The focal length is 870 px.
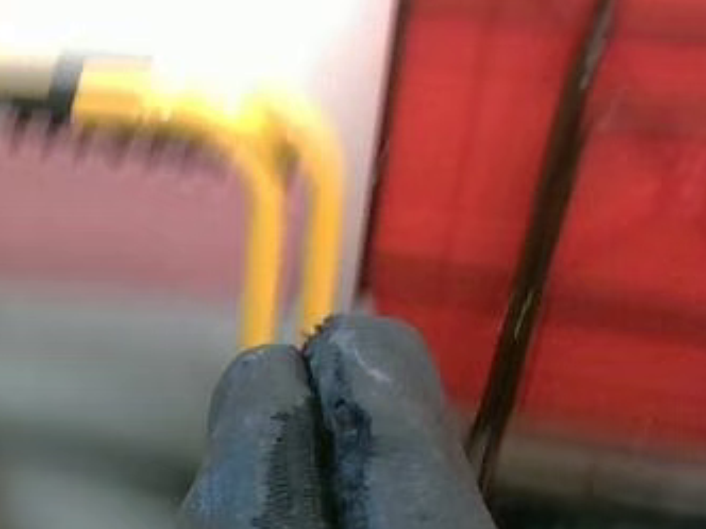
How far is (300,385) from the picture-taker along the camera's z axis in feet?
0.269

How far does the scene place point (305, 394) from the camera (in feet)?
0.265

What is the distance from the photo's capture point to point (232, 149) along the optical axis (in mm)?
916

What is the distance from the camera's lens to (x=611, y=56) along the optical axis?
113.4cm

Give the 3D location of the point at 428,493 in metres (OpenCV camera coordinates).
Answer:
(0.006, 0.018, 0.071)

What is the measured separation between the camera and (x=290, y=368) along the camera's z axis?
0.085 meters

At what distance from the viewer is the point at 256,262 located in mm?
956

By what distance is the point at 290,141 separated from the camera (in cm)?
95.2

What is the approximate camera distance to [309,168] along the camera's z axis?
0.954 metres

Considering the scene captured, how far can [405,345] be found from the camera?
0.090 m
